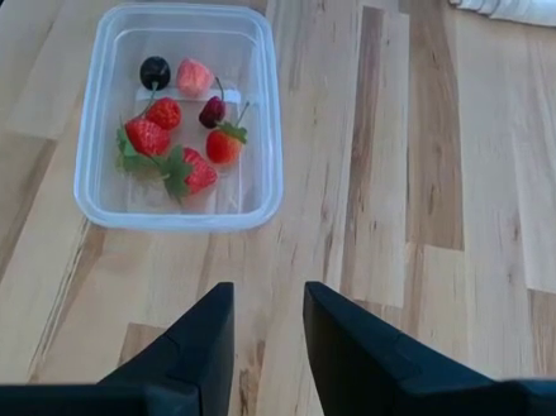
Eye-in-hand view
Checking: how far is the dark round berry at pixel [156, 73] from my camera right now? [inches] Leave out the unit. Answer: 12.4
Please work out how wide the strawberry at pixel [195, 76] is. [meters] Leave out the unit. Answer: 0.026
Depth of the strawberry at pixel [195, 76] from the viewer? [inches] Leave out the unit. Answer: 12.2
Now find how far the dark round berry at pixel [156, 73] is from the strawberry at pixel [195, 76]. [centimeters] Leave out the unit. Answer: 3.1
